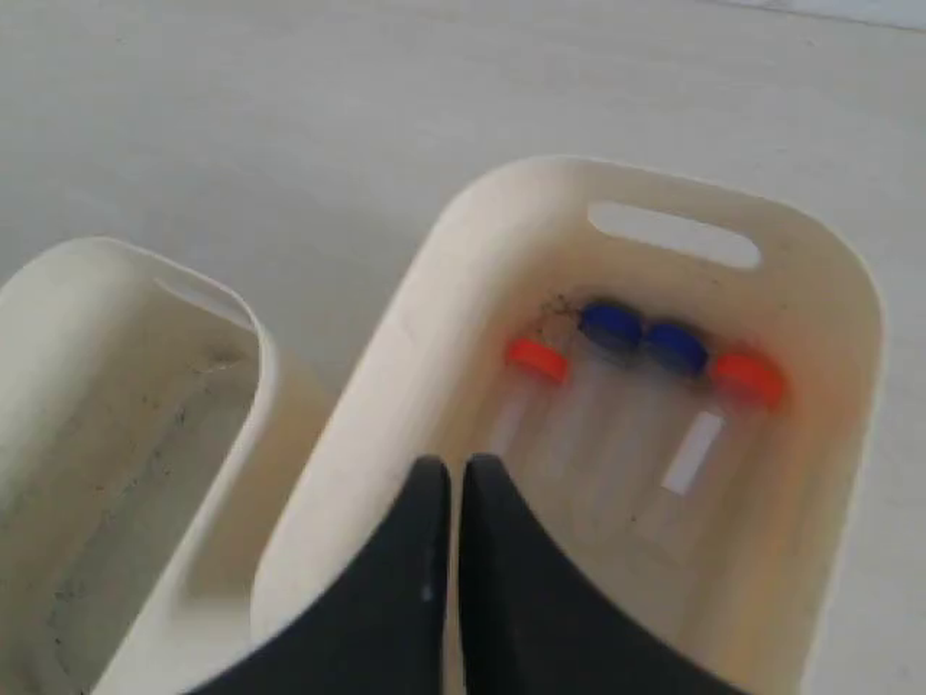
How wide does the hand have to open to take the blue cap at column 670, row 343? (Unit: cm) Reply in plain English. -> Measured across, the blue cap at column 670, row 343 comes to 3.4 cm.
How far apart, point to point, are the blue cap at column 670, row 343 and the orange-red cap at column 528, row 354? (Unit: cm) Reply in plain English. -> A string stretched from the blue cap at column 670, row 343 to the orange-red cap at column 528, row 354 would measure 7.7 cm.
